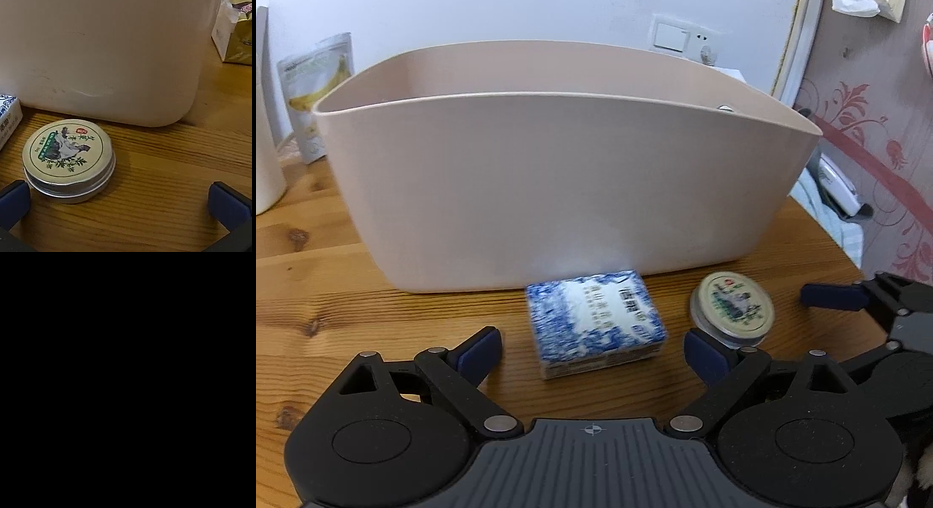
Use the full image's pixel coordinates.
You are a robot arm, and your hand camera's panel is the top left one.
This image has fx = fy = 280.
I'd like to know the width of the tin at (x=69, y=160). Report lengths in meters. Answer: 0.051 meters
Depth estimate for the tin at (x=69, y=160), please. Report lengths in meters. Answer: 0.147 meters
